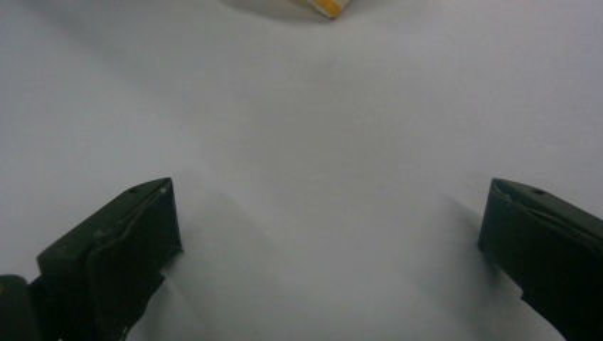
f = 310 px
Prompt: Could you estimate how far the surface at (511, 171) is from the camera (millimeters)? Answer in JSON.
Response: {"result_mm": 97}

Prompt: Could you estimate how far the surface at (93, 61) is from the camera (millimeters)? Answer in JSON.
Response: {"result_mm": 133}

Prompt: Could you estimate how far the surface at (49, 67) is from the camera (millimeters)? Answer in JSON.
Response: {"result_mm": 132}

Prompt: Could you estimate how far the surface at (414, 23) is from the camera (millimeters)? Answer in JSON.
Response: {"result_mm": 140}

